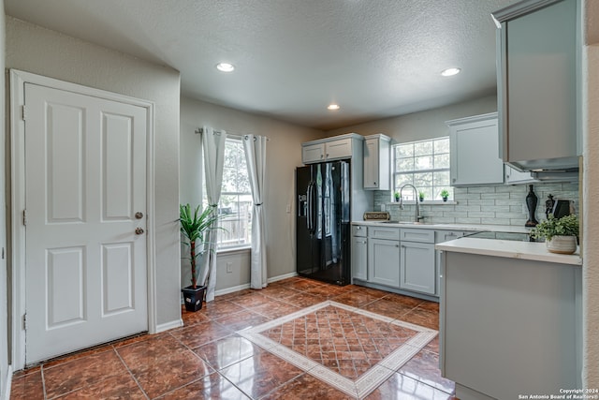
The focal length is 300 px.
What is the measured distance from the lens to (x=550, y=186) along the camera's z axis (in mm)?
3268

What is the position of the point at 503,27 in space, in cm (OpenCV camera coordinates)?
(110, -93, 162)

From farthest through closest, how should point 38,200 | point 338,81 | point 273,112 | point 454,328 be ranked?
point 273,112 > point 338,81 > point 38,200 > point 454,328

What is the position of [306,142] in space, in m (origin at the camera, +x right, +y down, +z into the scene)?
(0.12, -0.94, 4.95)

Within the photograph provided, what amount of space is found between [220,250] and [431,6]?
3.33m

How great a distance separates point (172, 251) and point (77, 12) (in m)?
1.97

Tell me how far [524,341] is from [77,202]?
3.11 meters

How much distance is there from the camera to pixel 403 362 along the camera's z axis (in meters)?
2.22

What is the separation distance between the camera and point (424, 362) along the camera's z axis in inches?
87.0

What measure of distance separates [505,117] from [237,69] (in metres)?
2.28

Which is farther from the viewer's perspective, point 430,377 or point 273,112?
point 273,112

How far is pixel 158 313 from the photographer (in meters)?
2.77

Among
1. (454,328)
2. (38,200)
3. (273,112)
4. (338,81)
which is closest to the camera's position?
(454,328)

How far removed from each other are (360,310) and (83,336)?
2.55 meters

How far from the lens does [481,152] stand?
3.48 meters

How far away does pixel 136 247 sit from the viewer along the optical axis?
2654 mm

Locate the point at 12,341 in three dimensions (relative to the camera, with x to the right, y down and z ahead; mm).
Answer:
(-1982, 977, 2078)

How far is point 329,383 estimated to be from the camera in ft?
6.40

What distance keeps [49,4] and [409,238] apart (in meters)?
3.91

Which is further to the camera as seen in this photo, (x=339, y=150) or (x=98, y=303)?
(x=339, y=150)

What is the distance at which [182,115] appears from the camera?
11.9 feet

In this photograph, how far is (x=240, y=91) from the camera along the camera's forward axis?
3461mm
